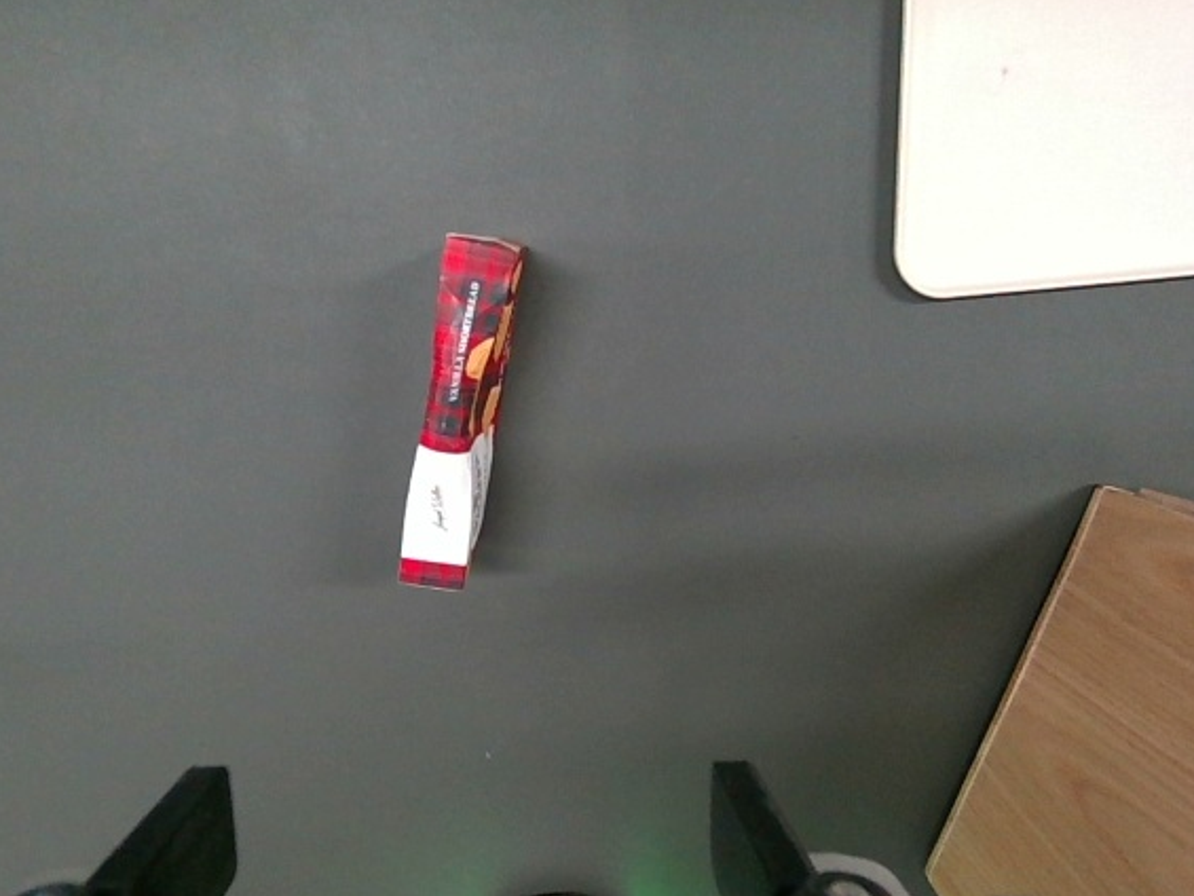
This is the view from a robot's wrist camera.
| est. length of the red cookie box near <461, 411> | 221 mm |
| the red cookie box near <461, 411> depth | 483 mm |
